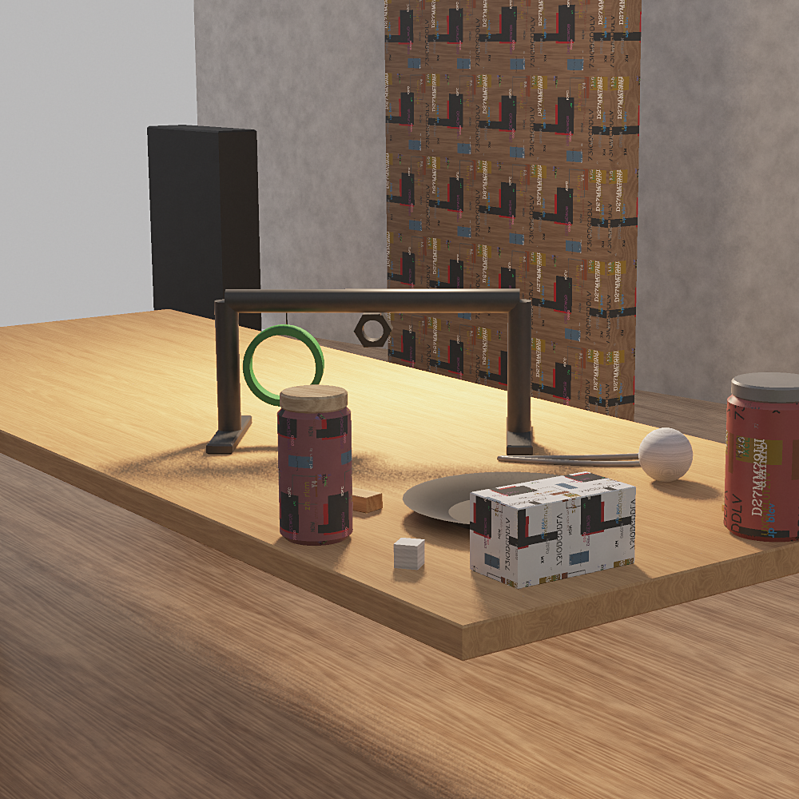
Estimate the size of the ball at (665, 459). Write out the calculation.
Real span ≈ 5.6 cm
Opposite edges: (665, 427), (665, 481)
Span in pixels = 481 − 427 = 54 px
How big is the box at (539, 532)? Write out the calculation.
Real span ≈ 14.9 cm
Opposite edges: (469, 545), (634, 515)
Span in pixels = √((634 − 469)² + (545 − 515)²) = 168 px
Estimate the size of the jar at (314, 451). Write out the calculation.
Real span ≈ 14.8 cm
Opposite edges: (313, 385), (316, 545)
Span in pixels = √((316 − 313)² + (545 − 385)²) = 160 px
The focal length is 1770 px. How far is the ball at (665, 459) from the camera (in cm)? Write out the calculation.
Distance = focal length × real span ÷ span in pixels = 1770 × 5.6 ÷ 54 = 183.6 cm
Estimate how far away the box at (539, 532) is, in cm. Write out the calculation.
Distance = focal length × real span ÷ span in pixels = 1770 × 14.9 ÷ 168 = 157.0 cm
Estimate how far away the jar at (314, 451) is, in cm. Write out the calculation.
Distance = focal length × real span ÷ span in pixels = 1770 × 14.8 ÷ 160 = 163.7 cm
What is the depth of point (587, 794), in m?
2.648
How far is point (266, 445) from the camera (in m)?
2.043
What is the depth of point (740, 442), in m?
1.627
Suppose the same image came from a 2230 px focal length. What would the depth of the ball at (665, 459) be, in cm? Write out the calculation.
Distance = focal length × real span ÷ span in pixels = 2230 × 5.6 ÷ 54 = 231.3 cm
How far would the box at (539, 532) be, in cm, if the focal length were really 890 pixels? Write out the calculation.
Distance = focal length × real span ÷ span in pixels = 890 × 14.9 ÷ 168 = 78.9 cm
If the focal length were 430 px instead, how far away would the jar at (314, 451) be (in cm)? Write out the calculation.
Distance = focal length × real span ÷ span in pixels = 430 × 14.8 ÷ 160 = 39.8 cm
